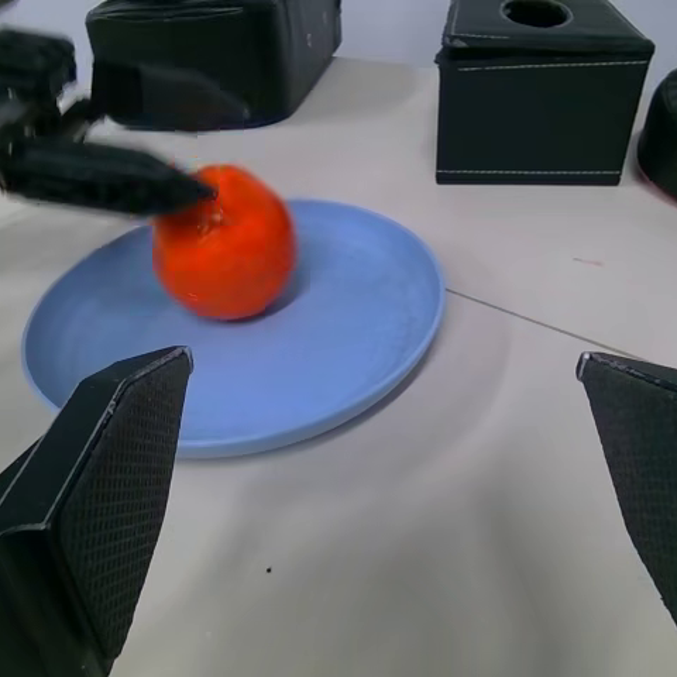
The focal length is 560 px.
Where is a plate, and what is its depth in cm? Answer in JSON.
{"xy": [346, 330], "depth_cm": 26.8}
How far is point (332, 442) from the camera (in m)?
0.22
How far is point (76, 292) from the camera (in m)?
0.29
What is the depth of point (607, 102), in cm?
32.6
